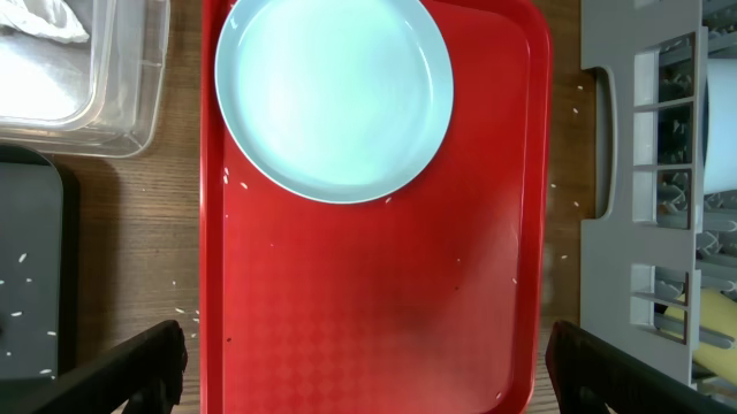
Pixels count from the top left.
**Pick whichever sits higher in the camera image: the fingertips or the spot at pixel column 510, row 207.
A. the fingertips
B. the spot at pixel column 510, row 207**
B

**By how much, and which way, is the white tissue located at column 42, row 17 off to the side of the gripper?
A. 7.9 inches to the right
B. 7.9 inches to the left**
B

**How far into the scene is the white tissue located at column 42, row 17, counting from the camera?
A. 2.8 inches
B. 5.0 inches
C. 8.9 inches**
C

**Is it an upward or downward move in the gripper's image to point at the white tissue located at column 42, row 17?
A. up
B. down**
A

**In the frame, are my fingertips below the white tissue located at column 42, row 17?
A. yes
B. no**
A

